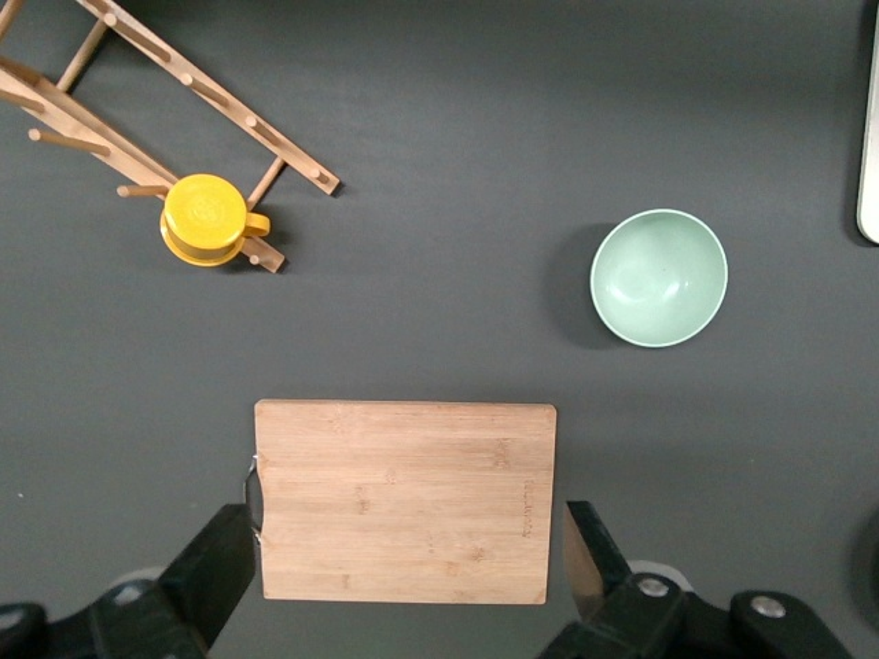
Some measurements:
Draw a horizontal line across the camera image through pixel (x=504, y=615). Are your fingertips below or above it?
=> Above.
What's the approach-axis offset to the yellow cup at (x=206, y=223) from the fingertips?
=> 12.1 in.
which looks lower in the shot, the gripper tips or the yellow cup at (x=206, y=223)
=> The gripper tips.
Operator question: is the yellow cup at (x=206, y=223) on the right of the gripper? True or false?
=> False.
